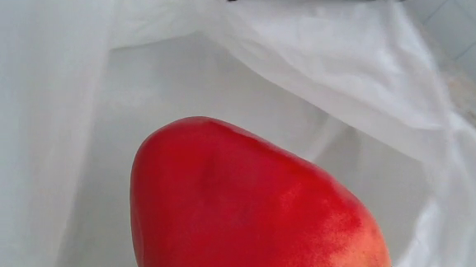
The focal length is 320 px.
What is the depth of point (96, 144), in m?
0.23
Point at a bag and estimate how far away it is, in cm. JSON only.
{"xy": [91, 136], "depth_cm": 22.7}
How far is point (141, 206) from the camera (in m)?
0.09
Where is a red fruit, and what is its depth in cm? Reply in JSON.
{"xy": [248, 252], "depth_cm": 7.3}
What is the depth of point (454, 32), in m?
0.50
